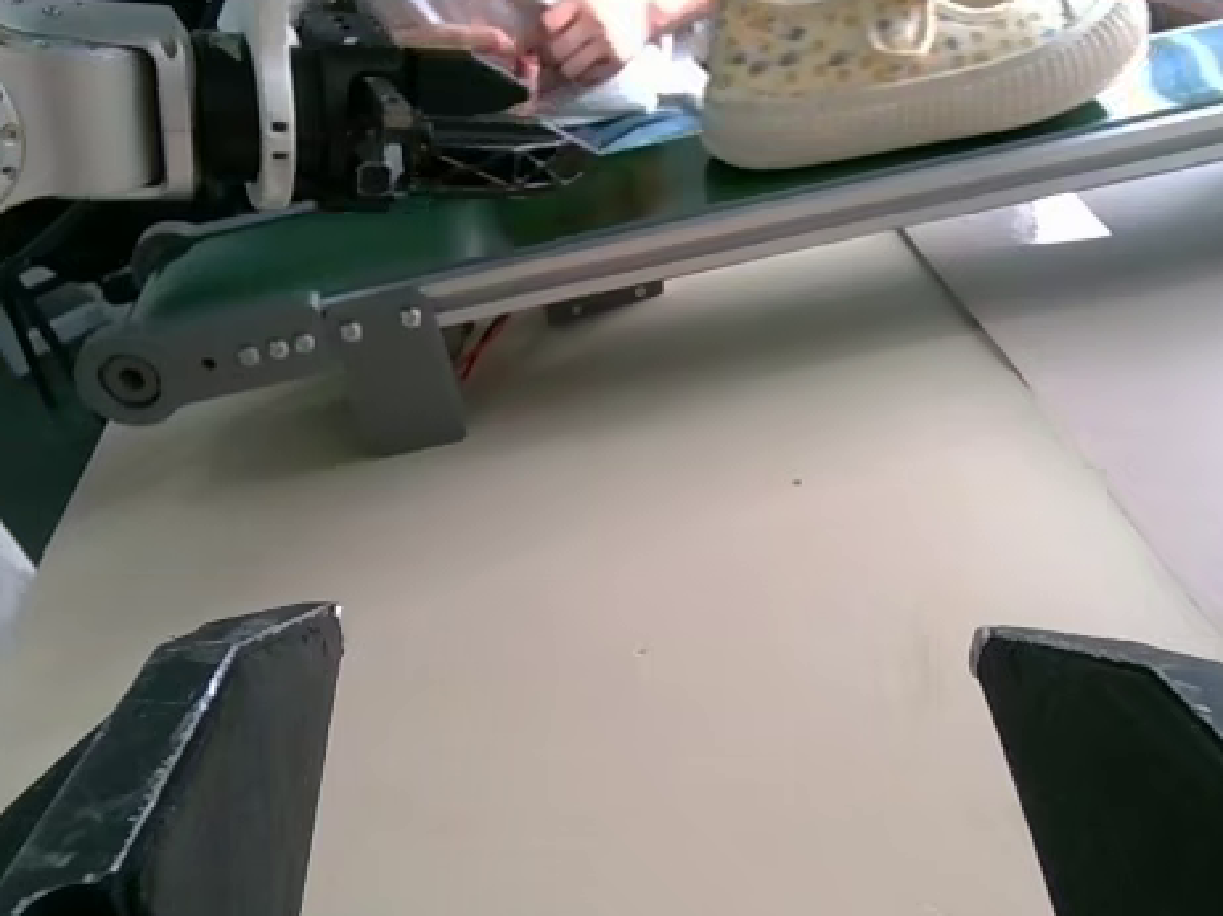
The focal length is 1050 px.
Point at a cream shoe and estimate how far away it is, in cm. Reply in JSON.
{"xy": [843, 59], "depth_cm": 36.5}
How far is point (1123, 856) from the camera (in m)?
0.079
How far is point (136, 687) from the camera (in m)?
0.073
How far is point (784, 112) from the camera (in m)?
0.373
